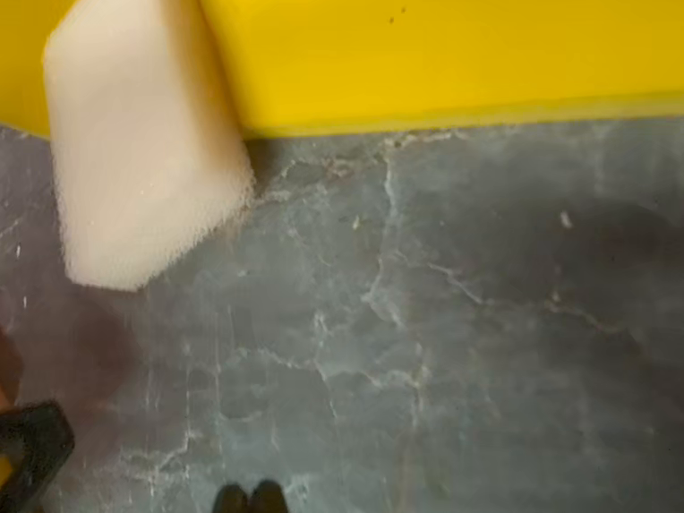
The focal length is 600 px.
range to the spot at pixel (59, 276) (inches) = 10.6
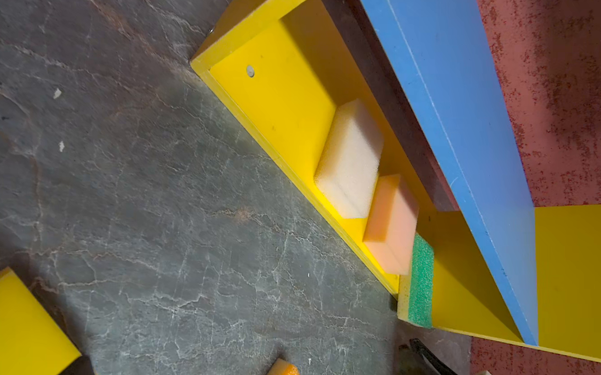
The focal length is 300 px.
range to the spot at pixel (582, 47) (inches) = 18.4
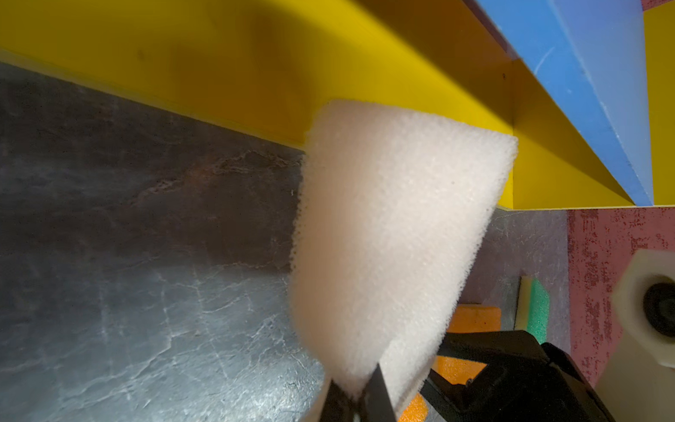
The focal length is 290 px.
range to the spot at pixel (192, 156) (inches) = 5.9
